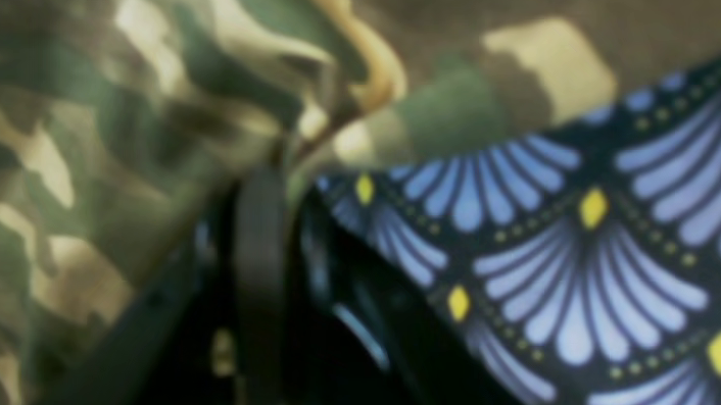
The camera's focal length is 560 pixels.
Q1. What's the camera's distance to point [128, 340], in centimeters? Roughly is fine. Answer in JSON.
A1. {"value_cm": 7}

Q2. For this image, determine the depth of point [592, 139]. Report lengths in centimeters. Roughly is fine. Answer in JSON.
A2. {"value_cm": 10}

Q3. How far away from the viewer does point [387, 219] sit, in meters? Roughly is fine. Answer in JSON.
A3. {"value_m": 0.11}

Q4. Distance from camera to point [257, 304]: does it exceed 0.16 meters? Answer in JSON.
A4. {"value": false}

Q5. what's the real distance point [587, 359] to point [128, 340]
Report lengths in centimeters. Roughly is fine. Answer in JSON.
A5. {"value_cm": 7}

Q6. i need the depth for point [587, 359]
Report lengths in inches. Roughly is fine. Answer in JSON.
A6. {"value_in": 4}

